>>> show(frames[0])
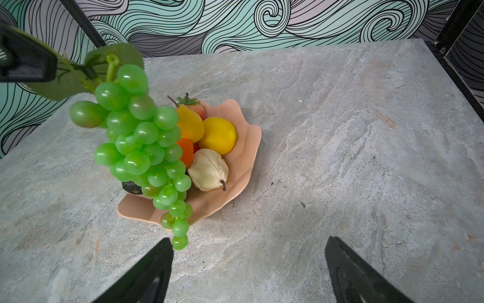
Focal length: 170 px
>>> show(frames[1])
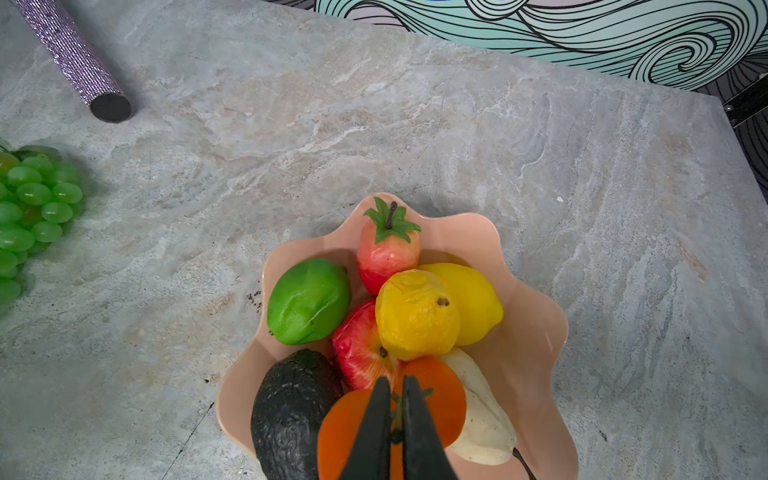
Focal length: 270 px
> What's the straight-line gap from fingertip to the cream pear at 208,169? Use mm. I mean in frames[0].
Roughly 171 millimetres.
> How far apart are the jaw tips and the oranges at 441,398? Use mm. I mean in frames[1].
Roughly 75 millimetres.
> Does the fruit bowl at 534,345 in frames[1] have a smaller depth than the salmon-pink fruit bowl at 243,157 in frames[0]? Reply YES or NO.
YES.
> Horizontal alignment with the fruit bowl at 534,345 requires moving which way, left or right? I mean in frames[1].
Right.
